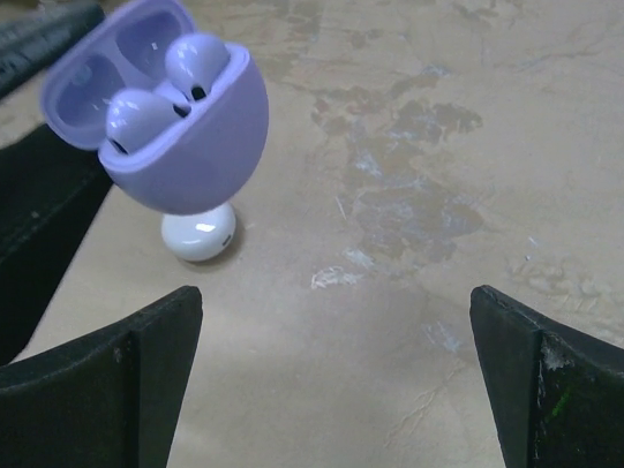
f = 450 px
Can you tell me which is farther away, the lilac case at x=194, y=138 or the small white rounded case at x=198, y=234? the small white rounded case
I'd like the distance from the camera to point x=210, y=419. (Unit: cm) roughly 25.8cm
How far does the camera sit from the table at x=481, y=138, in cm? roughly 31.5cm
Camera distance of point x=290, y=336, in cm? roughly 27.3cm
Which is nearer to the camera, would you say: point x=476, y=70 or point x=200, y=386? point x=200, y=386
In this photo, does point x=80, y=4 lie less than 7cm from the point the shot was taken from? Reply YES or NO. NO
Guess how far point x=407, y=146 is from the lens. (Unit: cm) roughly 32.4cm
